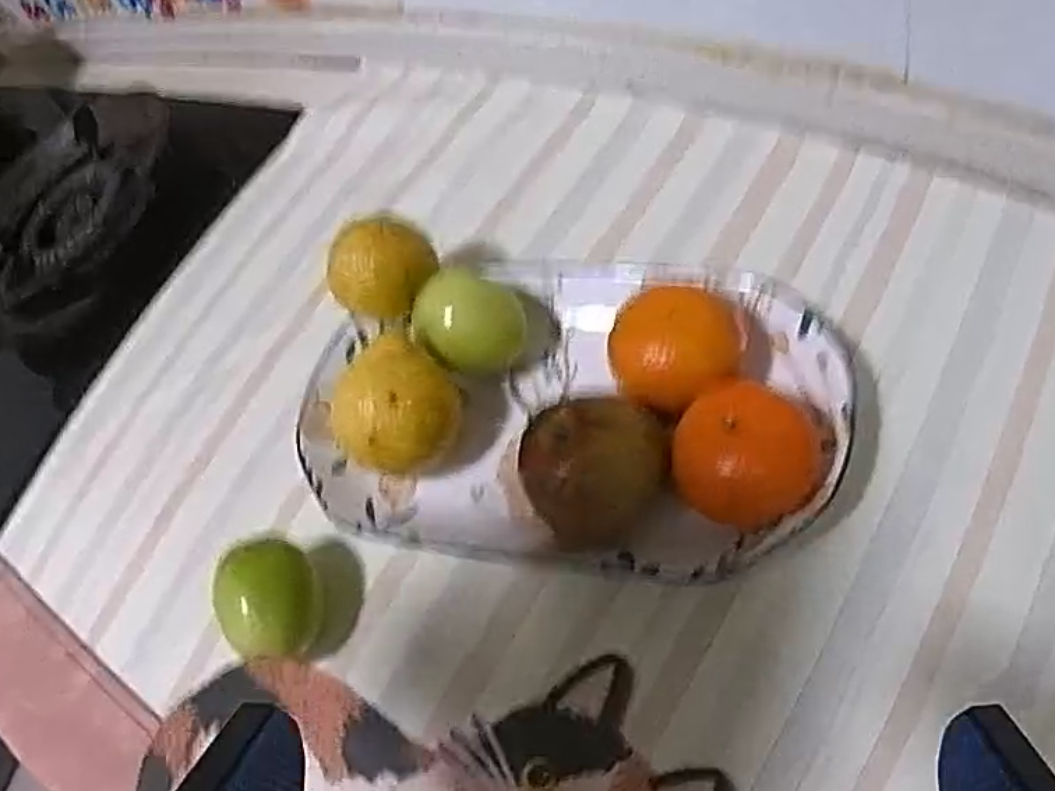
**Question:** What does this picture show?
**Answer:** It shows an oval patterned plate of assorted round fruit on a striped surface, with a green fruit lying off the plate and a picture of a cat below.

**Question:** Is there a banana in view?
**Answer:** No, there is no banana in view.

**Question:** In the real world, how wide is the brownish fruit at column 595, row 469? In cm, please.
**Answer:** ~6.3 cm

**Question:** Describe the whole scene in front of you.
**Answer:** You are looking down at a pale striped surface with an oval patterned plate holding yellow, green, orange and brownish fruit. Another green fruit sits off the plate, near a printed or painted cat at the bottom of the view. A glossy black surface is at the left, and the dark tips of your gripper show at the bottom corners.

